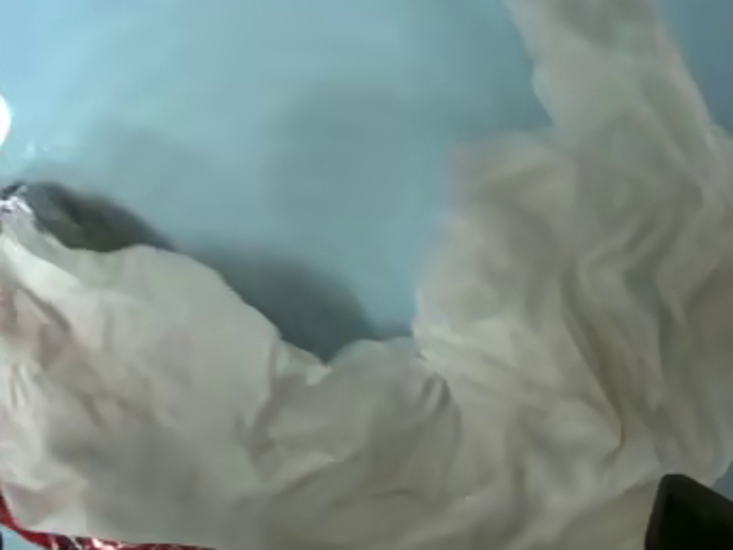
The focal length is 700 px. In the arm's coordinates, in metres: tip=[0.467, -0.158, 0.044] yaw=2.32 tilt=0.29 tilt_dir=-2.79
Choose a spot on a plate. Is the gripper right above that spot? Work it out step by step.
Plate: pixel (220, 48)
Where the gripper would land: (303, 419)
Offset right in the image ≈ -0.013 m
Offset up in the image ≈ 0.065 m
Image right, in the arm's axes = (cos(yaw), sin(yaw)) = (cos(2.32), sin(2.32)) = (-0.681, 0.732)
Image up, in the arm's axes = (-sin(yaw), cos(yaw)) = (-0.732, -0.681)
Move = offset right × image right + offset up × image up = -0.013 × (-0.681, 0.732) + 0.065 × (-0.732, -0.681) = (-0.039, -0.054) m
Target = tip + move = (0.467, -0.158) + (-0.039, -0.054) = (0.428, -0.212) m
Length of the move = √((-0.039)² + (-0.054)²) = 0.067 m
Lined up (within 0.02 m)? 0.067 ≥ 0.02, so no
